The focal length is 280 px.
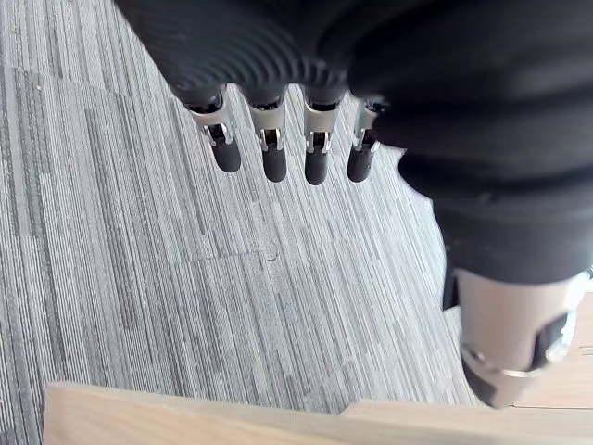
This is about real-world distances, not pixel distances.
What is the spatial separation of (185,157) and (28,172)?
0.361m

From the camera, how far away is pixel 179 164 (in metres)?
0.816

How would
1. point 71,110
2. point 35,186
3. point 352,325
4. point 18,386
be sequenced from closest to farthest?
point 18,386
point 35,186
point 71,110
point 352,325

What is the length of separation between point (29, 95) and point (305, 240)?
87.7 centimetres

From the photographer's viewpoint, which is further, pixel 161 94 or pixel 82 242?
pixel 161 94

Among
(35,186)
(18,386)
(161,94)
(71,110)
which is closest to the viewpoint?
(18,386)

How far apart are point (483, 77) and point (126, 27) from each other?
1.129m

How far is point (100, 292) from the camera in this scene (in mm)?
577

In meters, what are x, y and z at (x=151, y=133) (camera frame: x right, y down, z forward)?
(-0.427, -0.265, 0.784)

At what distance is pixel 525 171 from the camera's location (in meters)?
0.041

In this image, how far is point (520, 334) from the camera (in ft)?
0.239

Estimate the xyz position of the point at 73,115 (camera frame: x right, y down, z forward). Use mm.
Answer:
(-536, -264, 652)

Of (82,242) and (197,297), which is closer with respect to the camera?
(82,242)

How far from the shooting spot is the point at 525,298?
65 millimetres

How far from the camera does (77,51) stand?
706mm

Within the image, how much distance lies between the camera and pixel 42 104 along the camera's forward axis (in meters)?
0.611

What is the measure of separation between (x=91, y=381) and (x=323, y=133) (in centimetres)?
65.4

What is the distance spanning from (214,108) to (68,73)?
0.838 metres

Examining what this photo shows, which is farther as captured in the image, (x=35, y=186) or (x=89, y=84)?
(x=89, y=84)

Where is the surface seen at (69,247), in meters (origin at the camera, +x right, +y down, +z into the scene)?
(-0.471, 0.035, 0.564)

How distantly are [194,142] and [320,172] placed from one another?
843mm

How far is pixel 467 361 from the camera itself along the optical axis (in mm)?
95

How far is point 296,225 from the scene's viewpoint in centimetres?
114.7
